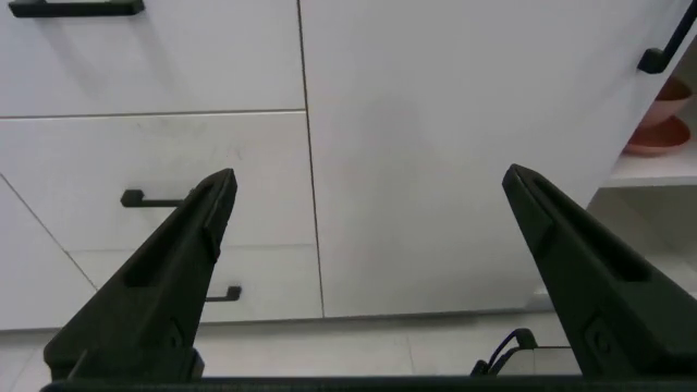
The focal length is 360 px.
Input: What is the distance between the camera and pixel column 549, row 33? Report lengths in inches.
Output: 13.1
Input: How much distance lies between pixel column 354, row 107 and pixel column 114, row 17, point to point? Report lengths in inches.
Output: 9.1
Input: Camera distance of pixel column 85, row 21? Report lengths in inches.
Output: 12.5
